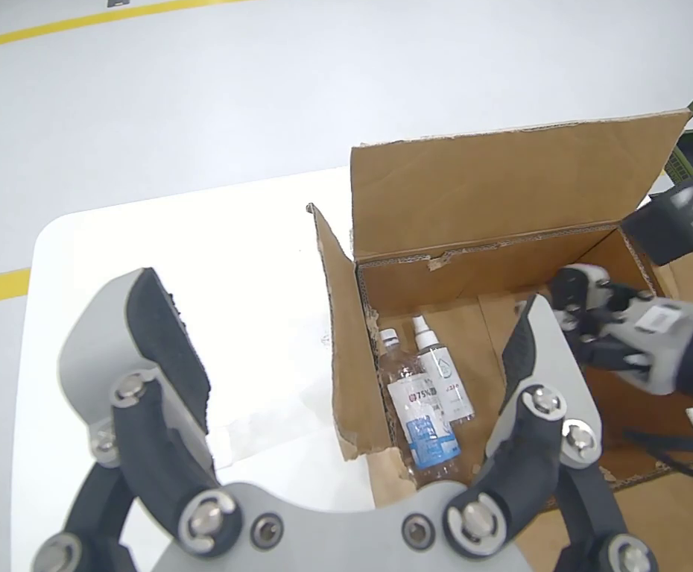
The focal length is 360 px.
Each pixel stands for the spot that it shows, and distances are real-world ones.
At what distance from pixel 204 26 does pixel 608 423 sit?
2173mm

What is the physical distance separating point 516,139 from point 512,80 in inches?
67.28

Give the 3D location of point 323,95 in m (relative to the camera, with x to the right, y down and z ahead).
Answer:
(-0.099, -0.825, 1.522)

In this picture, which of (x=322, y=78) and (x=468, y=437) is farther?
(x=322, y=78)

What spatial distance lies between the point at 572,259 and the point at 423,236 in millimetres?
233

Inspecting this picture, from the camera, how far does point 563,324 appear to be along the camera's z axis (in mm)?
280

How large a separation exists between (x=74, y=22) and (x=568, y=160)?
241.3 cm

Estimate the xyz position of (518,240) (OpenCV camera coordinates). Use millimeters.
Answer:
(178, -47, 364)

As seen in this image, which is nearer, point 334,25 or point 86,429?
point 86,429

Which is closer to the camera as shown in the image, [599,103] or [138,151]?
[138,151]

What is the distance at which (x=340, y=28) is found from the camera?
171.2 cm

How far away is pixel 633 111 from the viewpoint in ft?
5.155

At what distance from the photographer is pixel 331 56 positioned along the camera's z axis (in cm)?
162.9

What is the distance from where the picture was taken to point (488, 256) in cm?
38.8

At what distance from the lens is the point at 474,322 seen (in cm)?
49.0

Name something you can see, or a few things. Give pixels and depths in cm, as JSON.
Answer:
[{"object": "box", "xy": [501, 183], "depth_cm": 30.3}]

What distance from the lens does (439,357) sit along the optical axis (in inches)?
17.15

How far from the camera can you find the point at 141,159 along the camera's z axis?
4.430 ft
